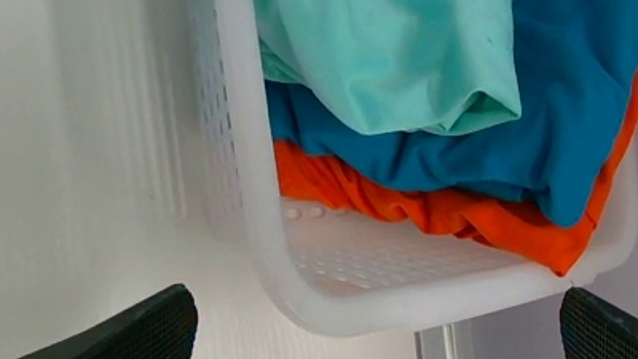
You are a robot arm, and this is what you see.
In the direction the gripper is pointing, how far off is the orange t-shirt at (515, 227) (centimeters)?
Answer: 10.7 centimeters.
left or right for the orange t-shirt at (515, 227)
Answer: Right.
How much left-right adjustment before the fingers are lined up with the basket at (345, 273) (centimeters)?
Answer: 1.4 centimeters left.
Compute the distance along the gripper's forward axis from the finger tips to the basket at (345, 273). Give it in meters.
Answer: 0.067 meters.
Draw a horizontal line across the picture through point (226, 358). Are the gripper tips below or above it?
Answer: Above.
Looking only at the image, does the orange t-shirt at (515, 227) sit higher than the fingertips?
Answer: Yes.
